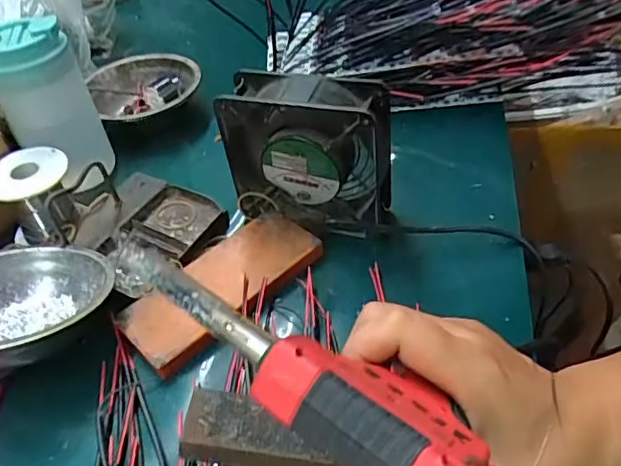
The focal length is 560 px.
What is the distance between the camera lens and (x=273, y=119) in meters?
0.394

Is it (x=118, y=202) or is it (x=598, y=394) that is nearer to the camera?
(x=598, y=394)

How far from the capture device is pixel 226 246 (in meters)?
0.431

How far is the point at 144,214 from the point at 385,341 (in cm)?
29.2

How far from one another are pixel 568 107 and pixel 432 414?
1.013 metres

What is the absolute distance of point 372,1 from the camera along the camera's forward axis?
0.627m

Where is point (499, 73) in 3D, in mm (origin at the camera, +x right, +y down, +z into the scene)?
(190, -160, 561)

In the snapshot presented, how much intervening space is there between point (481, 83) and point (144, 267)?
437mm

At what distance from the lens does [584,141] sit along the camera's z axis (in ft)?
3.438

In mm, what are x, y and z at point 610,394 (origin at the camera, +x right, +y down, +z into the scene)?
(148, 80, 276)

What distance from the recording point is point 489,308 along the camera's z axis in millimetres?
390

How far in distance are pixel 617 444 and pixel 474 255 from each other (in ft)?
0.605

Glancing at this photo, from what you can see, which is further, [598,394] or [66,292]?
[66,292]

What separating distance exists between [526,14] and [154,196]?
0.382 meters

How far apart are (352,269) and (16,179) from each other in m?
0.274

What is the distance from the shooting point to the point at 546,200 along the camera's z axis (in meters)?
1.086

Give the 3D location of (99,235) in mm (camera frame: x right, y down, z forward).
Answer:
(-171, 2, 452)

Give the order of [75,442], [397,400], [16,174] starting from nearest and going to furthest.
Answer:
1. [397,400]
2. [75,442]
3. [16,174]

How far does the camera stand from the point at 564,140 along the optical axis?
3.464 feet

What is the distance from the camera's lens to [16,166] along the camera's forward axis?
1.487 ft

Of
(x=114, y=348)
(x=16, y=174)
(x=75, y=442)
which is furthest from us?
(x=16, y=174)

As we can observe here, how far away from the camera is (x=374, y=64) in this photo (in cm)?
57.8

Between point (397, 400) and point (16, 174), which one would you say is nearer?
point (397, 400)
